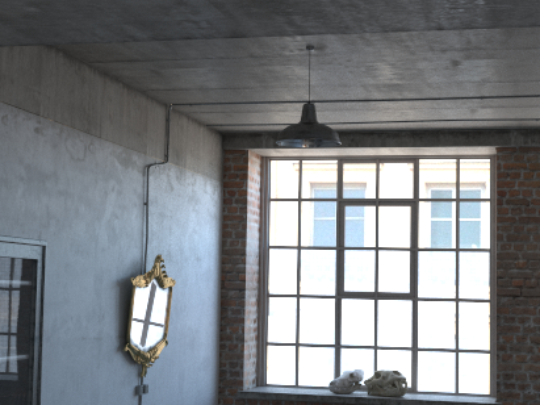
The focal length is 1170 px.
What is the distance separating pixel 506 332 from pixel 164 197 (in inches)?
166

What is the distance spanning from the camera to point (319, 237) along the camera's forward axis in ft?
47.8

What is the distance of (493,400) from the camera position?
13.5 m

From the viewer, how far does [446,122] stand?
12.9 meters

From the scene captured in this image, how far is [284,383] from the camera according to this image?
47.6ft

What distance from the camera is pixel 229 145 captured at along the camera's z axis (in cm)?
1401

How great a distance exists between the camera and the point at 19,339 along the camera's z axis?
722cm

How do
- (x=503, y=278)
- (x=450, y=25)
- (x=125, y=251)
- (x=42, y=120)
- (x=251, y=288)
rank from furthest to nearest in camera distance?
(x=251, y=288) > (x=503, y=278) > (x=125, y=251) > (x=42, y=120) > (x=450, y=25)

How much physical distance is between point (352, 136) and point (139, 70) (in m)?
4.17

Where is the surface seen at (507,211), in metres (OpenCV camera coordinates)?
(2.68, 0.09, 13.31)

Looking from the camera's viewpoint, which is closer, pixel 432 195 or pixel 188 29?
pixel 188 29

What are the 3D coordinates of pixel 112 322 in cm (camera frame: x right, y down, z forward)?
(-142, 108, 1040)

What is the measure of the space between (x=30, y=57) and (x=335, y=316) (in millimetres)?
6759

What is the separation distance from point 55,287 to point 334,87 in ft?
10.8

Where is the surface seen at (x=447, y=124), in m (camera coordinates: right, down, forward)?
(1.96, -0.87, 13.00)

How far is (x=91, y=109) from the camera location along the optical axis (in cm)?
989

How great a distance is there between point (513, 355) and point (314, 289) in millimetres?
2616

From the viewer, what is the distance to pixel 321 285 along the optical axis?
47.6 ft

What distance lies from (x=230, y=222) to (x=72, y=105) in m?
4.79

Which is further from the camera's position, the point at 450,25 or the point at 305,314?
the point at 305,314

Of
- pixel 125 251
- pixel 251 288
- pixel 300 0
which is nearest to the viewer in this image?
pixel 300 0

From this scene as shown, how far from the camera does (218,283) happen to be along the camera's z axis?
1389 cm

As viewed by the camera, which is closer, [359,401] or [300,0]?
[300,0]
